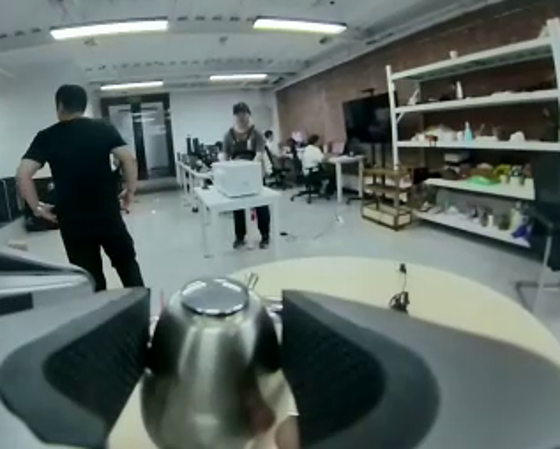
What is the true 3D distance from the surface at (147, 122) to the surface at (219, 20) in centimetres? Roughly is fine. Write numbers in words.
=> Two hundred sixty-five centimetres
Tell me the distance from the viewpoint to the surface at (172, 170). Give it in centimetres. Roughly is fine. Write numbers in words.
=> Four hundred ninety-one centimetres
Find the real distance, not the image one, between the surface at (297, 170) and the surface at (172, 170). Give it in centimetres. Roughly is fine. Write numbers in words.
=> Two hundred forty-seven centimetres
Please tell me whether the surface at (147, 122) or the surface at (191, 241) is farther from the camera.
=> The surface at (147, 122)
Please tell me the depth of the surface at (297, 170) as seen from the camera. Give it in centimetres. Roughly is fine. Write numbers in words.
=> Four hundred ninety centimetres
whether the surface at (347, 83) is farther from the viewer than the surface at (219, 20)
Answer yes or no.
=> Yes
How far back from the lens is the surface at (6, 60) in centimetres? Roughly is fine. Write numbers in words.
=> Two hundred two centimetres
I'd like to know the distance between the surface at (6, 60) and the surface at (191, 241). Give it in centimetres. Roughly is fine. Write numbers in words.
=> Three hundred eighty-five centimetres
